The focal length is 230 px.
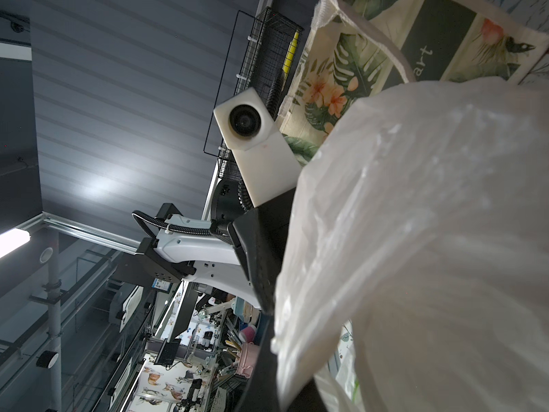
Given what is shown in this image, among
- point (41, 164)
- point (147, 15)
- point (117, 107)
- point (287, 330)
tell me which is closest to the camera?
point (287, 330)

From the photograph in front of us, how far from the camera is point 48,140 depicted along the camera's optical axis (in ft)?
2.410

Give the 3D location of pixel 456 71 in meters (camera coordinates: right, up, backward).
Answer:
(0.218, 0.151, -0.263)

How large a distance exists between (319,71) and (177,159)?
0.607 m

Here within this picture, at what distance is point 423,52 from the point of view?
25.7 cm

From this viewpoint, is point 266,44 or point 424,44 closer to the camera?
point 424,44

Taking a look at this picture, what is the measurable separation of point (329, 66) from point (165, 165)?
645 millimetres

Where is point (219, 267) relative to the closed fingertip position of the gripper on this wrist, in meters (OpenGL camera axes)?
(-0.111, -0.065, -0.367)

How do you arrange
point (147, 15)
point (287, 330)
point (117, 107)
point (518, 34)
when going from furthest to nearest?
point (117, 107) > point (147, 15) > point (518, 34) > point (287, 330)

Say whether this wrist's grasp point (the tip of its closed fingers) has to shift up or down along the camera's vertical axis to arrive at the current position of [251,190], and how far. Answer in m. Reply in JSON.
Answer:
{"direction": "up", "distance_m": 0.059}

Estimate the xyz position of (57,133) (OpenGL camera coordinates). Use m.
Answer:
(-0.657, 0.207, -0.725)

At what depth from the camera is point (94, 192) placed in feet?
2.637

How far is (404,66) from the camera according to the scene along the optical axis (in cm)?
24.1

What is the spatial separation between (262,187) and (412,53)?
0.801 feet

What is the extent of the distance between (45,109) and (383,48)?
3.004 ft

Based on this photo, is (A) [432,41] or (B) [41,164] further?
(B) [41,164]

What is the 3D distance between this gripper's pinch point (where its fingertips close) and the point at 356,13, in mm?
282

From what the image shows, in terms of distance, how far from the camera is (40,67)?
0.651 m

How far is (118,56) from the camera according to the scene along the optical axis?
25.10 inches

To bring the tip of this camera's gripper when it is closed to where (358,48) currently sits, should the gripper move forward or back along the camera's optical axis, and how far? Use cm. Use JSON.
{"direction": "forward", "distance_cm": 16.9}

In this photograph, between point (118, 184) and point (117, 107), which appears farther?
point (118, 184)

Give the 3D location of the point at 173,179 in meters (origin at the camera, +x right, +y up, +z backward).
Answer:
(-0.332, 0.082, -0.779)

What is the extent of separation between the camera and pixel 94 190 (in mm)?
801

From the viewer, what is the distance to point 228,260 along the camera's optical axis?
13.86 inches

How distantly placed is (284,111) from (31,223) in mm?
951

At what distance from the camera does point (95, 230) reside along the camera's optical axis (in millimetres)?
859

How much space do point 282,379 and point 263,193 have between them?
0.124 metres
